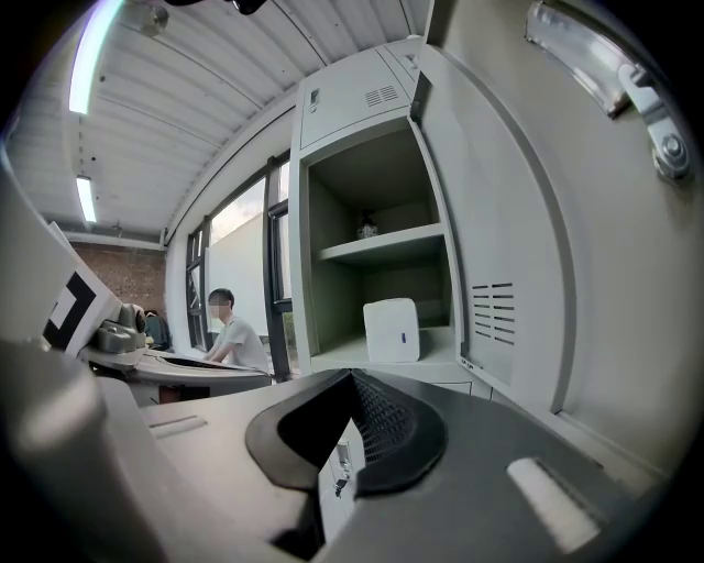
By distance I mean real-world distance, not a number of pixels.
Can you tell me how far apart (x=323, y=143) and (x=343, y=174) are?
102 millimetres

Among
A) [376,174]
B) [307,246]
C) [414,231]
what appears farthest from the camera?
[376,174]

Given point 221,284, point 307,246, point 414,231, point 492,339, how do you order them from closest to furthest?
point 492,339 → point 414,231 → point 307,246 → point 221,284

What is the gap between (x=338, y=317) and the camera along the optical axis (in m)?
0.40

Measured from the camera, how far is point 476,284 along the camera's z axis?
166 mm

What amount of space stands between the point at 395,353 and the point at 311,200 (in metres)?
0.35

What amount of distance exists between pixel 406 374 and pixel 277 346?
1.27 meters

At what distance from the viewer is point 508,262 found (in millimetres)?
109

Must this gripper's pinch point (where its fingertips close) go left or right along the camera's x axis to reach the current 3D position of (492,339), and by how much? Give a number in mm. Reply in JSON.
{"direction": "right", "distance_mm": 151}

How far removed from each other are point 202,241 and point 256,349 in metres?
2.17

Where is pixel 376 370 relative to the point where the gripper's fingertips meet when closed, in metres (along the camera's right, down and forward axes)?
(0.040, 0.073, 0.118)

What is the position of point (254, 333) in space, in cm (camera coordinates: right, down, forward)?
(-78.4, 39.9, 117.6)

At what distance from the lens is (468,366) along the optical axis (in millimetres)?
165

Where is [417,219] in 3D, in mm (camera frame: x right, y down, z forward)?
(234, -236, 568)

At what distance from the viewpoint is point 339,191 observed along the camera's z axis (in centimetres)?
45.8

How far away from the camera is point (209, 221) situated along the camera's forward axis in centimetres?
209.9

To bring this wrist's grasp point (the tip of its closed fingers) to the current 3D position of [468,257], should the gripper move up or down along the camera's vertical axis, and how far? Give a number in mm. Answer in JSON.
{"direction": "up", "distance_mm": 84}

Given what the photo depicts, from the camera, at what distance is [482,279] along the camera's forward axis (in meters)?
0.15

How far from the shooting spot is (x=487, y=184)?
0.371ft

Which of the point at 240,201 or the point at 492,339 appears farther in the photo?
the point at 240,201

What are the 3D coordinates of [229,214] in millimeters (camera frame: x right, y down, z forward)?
(-1591, -876, 1752)

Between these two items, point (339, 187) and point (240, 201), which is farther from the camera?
point (240, 201)

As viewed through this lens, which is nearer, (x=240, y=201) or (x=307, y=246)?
(x=307, y=246)

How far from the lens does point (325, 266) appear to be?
366mm

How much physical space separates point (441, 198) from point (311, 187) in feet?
0.95

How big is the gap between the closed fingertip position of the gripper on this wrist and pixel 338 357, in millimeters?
179

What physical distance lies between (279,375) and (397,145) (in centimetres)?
153.4
